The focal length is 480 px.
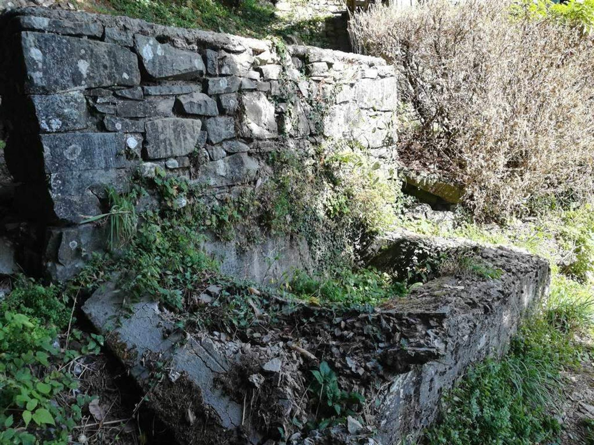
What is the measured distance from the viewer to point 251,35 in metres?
9.30

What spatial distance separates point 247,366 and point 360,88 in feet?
13.0

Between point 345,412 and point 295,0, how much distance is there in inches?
430

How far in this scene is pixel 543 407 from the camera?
3.65 metres

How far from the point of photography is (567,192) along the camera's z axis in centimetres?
688

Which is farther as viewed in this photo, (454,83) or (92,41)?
(454,83)

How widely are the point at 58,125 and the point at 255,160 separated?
1792 mm

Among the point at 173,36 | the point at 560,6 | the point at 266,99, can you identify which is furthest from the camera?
the point at 560,6

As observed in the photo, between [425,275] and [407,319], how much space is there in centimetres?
192

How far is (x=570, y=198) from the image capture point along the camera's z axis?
6.88 metres

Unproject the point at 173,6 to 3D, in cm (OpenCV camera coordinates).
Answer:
(-211, -368, 818)

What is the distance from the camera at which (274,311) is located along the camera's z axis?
3.06 meters

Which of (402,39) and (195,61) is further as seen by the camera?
(402,39)

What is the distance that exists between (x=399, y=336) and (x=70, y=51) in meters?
2.58

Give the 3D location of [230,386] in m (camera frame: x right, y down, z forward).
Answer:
(-0.35, 0.85, 2.47)

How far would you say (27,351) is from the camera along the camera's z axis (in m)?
2.38

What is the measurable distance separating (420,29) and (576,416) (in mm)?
5256

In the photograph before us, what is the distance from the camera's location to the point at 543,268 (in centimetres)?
477

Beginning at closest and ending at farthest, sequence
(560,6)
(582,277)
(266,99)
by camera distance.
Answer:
(266,99) < (582,277) < (560,6)

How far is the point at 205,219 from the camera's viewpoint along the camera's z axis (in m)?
3.82

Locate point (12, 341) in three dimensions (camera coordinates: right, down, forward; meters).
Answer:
(-1.39, 0.58, 2.35)

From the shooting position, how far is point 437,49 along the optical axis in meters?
6.75

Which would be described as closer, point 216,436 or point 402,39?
point 216,436
